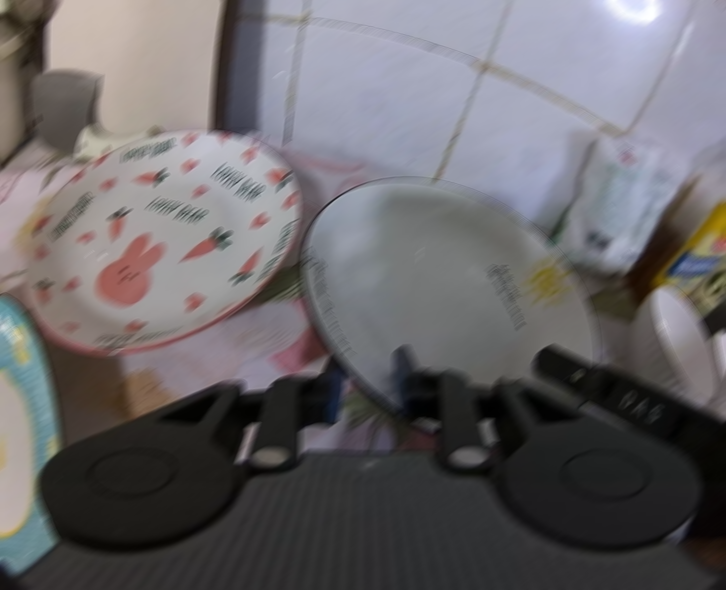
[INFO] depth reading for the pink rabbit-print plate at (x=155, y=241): 8.0 inches
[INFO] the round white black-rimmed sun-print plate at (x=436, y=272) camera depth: 8.8 inches
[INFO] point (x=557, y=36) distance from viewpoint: 7.2 inches
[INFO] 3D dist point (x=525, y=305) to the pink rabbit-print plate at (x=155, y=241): 10.4 inches
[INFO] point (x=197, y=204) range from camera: 9.1 inches
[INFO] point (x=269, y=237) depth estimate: 8.3 inches
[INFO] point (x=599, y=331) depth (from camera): 9.8 inches
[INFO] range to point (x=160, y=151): 9.3 inches
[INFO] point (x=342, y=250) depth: 8.1 inches
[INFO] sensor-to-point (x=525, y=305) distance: 8.5 inches
